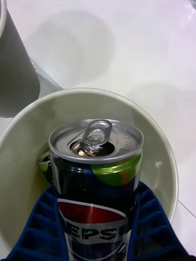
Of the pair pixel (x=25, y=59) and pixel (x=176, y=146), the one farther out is pixel (x=176, y=146).
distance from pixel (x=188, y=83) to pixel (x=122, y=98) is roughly 35 centimeters
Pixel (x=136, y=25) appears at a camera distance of 47 centimeters.
